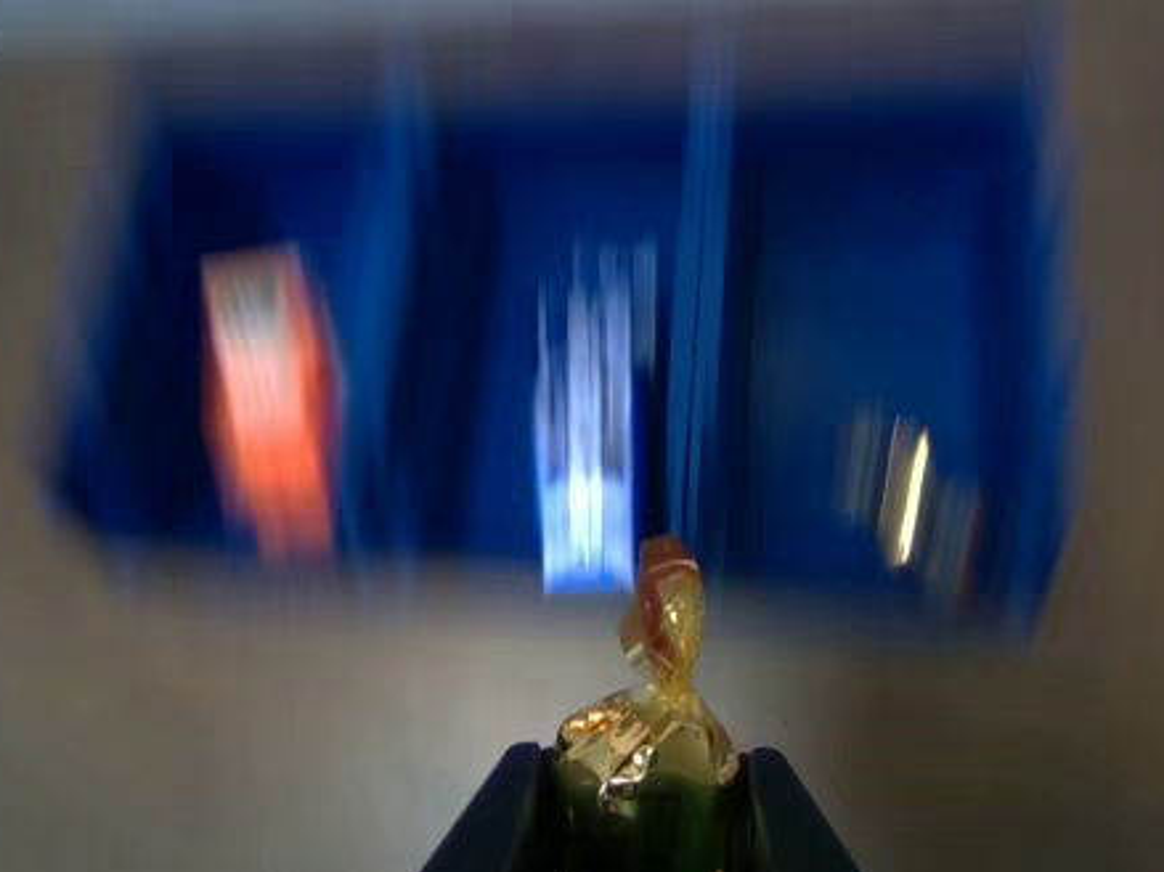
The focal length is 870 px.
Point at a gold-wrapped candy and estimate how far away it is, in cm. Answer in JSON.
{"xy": [648, 764], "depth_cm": 8.4}
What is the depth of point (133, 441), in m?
0.287
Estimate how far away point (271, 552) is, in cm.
27.9
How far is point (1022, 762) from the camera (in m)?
0.268
